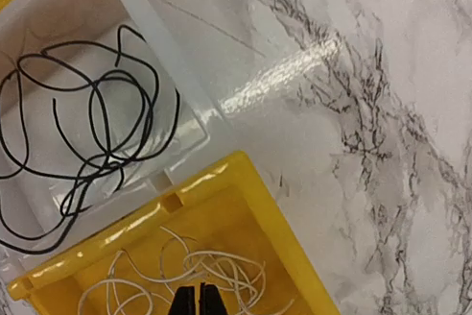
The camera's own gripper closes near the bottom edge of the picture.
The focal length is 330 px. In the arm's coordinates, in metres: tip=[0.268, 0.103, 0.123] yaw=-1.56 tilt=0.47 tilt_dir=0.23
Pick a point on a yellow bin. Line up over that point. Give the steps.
Yellow bin: pixel (224, 207)
Going straight down, the gripper lands at: (215, 217)
Error right in the image ≈ 0.006 m
Error up in the image ≈ 0.006 m
Image right, in the arm's axes = (cos(yaw), sin(yaw)) = (cos(-1.56), sin(-1.56)) = (0.011, -1.000)
Image up, in the arm's axes = (-sin(yaw), cos(yaw)) = (1.000, 0.011)
Move = error right × image right + error up × image up = 0.006 × (0.011, -1.000) + 0.006 × (1.000, 0.011) = (0.006, -0.006) m
New position = tip + move = (0.268, 0.103) + (0.006, -0.006) = (0.274, 0.097) m
Length of the move = √(0.006² + (-0.006)²) = 0.008 m
Already lined up (within 0.02 m)? 0.008 < 0.02, so yes
